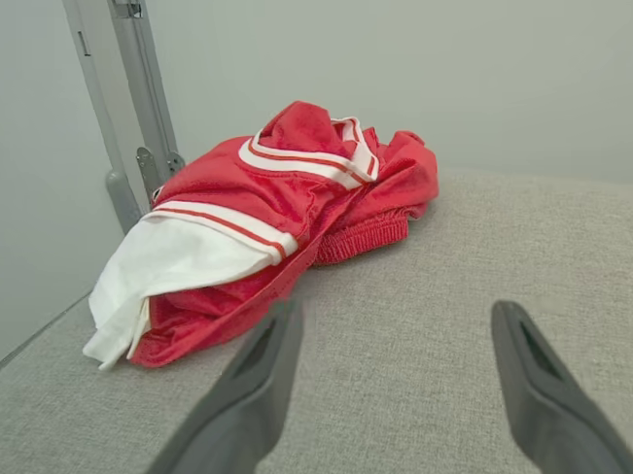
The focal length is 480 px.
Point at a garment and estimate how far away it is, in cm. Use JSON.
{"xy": [305, 194], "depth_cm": 29.0}
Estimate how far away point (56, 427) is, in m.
0.23
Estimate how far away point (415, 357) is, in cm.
25.8
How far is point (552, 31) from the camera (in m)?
0.66
